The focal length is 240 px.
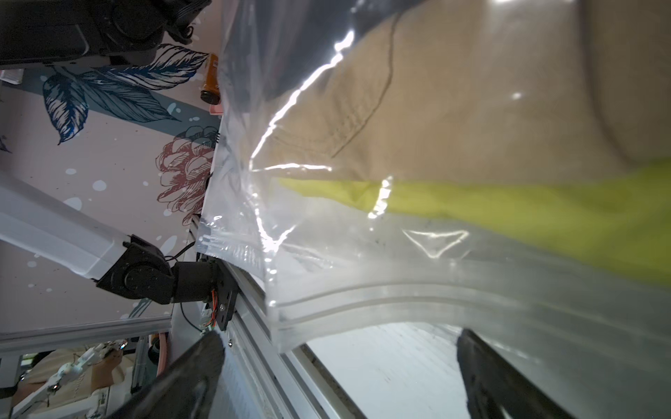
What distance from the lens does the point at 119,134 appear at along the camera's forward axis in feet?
1.807

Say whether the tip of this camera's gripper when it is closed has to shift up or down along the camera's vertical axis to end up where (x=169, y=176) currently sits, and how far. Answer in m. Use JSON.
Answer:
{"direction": "up", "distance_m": 0.126}

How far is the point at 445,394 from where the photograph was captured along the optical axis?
13.4 centimetres

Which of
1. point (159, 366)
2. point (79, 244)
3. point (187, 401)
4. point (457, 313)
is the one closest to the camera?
point (187, 401)

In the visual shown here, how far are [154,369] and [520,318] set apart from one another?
2.663 ft

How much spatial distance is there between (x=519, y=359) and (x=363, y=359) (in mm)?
102

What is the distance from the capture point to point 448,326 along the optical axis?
0.450 ft

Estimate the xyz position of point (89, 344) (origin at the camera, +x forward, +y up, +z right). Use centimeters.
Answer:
(56.4, -30.7, -59.1)

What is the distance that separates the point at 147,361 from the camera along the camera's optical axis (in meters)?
0.661

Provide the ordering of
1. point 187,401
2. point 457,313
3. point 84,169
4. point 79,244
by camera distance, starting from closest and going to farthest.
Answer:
point 187,401, point 457,313, point 79,244, point 84,169

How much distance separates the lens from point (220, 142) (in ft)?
1.838

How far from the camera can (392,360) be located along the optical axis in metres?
0.160

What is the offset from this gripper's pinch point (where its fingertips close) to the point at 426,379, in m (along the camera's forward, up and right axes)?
(0.047, -0.047, 0.054)

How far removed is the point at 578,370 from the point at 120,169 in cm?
78.9

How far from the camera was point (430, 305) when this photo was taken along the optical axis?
0.147 meters

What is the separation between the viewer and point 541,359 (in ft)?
0.351

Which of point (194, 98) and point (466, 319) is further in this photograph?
point (194, 98)

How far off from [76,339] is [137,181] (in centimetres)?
36.7

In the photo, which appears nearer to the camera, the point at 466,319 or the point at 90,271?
the point at 466,319

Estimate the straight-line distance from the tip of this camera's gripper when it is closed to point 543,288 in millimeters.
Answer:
98

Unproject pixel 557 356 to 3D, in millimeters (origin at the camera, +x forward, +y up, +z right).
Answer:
(103, -61, 97)

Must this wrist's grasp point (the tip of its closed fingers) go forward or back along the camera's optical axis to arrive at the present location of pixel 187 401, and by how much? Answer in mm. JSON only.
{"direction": "back", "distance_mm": 18}

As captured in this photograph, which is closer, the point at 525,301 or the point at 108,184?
the point at 525,301

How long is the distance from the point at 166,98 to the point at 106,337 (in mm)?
574

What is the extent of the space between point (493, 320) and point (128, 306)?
0.813m

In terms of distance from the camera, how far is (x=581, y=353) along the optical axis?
9.8cm

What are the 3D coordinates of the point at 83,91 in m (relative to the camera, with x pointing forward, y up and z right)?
(0.505, 0.231, -0.544)
